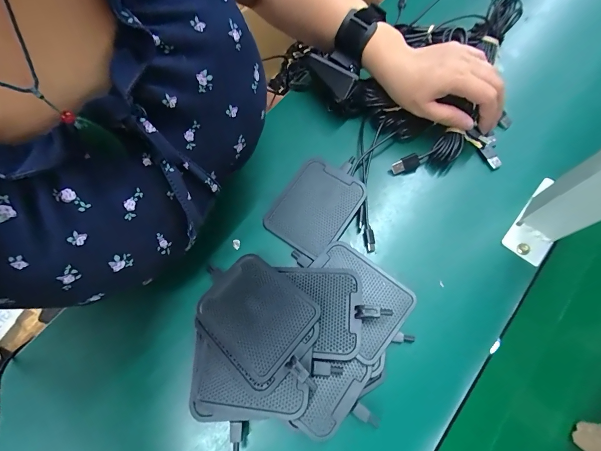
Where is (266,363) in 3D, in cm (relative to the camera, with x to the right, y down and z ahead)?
(-2.9, 11.6, 26.6)

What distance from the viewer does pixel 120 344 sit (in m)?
0.33

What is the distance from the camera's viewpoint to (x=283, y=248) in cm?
33.6

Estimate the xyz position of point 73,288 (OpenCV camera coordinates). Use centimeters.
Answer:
(-14.2, 3.9, 19.8)

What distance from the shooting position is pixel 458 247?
33.9 centimetres

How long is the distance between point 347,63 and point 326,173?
12.3 cm

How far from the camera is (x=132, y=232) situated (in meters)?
0.21

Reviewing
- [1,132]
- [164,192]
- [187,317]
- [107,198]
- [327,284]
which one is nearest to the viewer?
[1,132]

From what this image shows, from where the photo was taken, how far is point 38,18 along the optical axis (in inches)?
5.73

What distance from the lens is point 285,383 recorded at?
0.862 ft

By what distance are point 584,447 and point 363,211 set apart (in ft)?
0.88

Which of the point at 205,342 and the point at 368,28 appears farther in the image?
the point at 368,28

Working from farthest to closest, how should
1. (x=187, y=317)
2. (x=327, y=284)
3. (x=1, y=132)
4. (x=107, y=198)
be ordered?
(x=187, y=317) > (x=327, y=284) > (x=107, y=198) > (x=1, y=132)

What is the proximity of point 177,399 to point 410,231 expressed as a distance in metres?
0.31

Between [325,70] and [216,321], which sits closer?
[216,321]

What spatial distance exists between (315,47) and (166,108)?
0.775 feet

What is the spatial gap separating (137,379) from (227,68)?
31.3cm

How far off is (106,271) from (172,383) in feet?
0.63

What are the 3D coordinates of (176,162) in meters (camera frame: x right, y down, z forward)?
(-0.083, -0.042, 0.212)

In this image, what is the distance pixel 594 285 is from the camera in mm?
413

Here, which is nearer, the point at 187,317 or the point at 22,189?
the point at 22,189

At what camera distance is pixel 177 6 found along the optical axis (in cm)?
19.1

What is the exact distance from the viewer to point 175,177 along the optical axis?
21.4 centimetres
